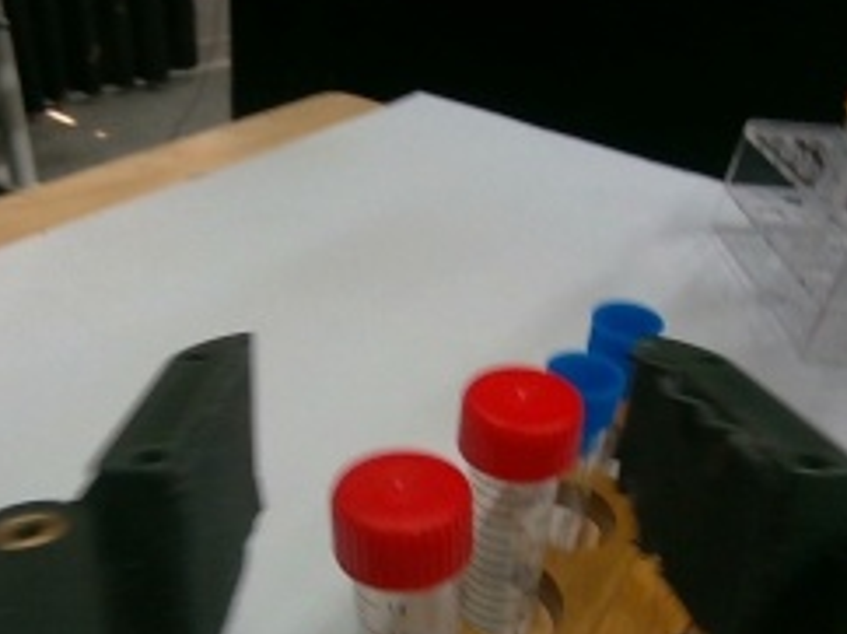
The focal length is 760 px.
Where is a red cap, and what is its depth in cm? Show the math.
Position in the image: (404, 499)
Opposite edges: (402, 453), (402, 590)
Size in the image = 590 - 453 = 137 px
Actual size ≈ 2.0 cm
Distance = focal length × actual size / size in the image = 760 × 2.0 / 137 = 11.1 cm
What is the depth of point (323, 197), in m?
0.509
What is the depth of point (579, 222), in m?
0.510
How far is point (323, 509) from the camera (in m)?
0.285
